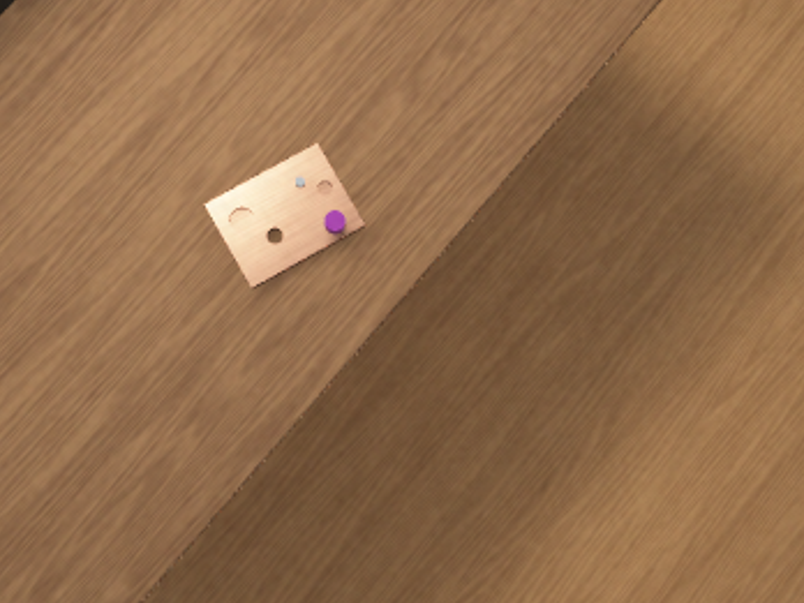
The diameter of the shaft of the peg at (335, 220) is 2 centimetres.
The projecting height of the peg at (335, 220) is 2 centimetres.
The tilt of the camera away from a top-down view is 9°.
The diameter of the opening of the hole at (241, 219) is 3 centimetres.
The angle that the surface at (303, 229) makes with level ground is 0°.
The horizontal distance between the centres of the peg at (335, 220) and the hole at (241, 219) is 10 centimetres.
